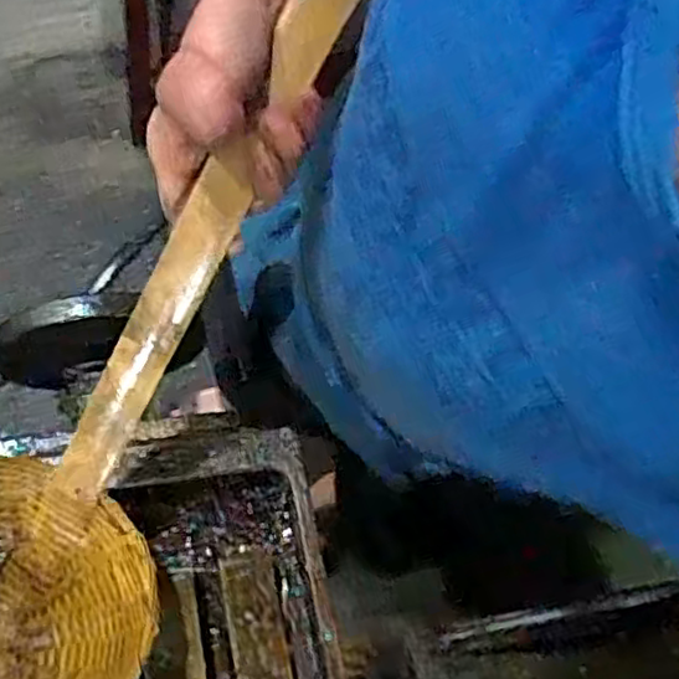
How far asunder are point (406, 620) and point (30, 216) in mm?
955

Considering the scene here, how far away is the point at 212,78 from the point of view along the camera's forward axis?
14.00 inches

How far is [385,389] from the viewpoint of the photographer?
46.9 cm

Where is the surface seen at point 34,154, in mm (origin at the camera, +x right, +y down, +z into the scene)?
(-589, -360, 1483)

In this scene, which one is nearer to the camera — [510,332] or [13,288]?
[510,332]

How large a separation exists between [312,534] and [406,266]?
208mm

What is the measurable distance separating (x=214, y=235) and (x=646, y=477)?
8.31 inches

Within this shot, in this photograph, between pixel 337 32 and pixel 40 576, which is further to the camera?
pixel 40 576

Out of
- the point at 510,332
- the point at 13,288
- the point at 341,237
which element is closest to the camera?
the point at 510,332

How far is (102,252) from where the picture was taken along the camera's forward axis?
1477 mm

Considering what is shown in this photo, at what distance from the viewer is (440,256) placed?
34.6cm

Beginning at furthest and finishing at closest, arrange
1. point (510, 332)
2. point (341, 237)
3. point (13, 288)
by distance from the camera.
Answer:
point (13, 288), point (341, 237), point (510, 332)

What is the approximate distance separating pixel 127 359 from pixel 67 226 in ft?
3.80

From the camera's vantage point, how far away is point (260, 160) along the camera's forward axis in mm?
382

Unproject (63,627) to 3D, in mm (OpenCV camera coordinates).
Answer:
(-154, 161, 441)

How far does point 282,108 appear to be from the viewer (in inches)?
14.96

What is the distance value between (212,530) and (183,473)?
0.04 metres

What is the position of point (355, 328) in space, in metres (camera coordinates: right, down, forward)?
(0.006, -0.007, 0.443)

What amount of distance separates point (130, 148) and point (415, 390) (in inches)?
49.28

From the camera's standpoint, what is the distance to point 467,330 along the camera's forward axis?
1.206 ft

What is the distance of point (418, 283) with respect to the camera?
1.211ft

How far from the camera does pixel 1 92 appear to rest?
1.57 m
